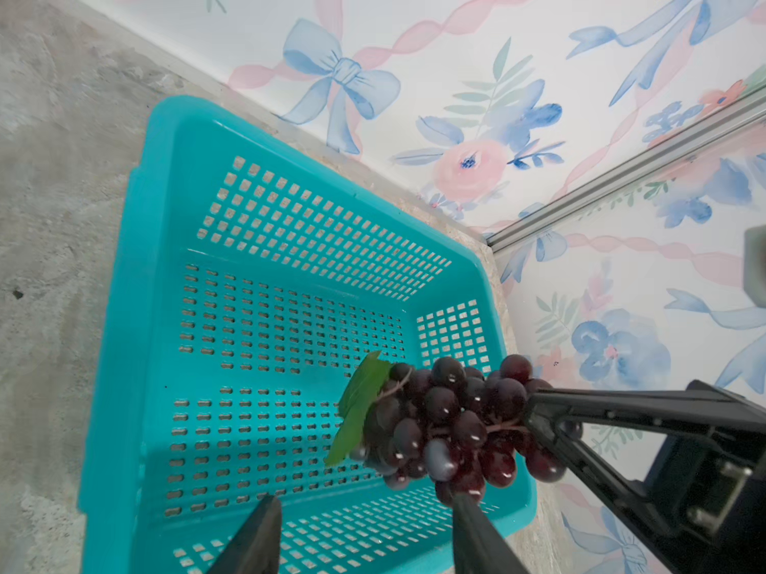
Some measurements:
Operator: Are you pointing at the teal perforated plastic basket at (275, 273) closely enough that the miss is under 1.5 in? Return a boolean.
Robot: False
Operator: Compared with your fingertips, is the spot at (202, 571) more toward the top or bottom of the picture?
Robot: Bottom
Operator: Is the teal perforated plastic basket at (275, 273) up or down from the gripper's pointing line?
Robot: Down
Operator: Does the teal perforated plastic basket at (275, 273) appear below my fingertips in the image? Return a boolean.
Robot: False
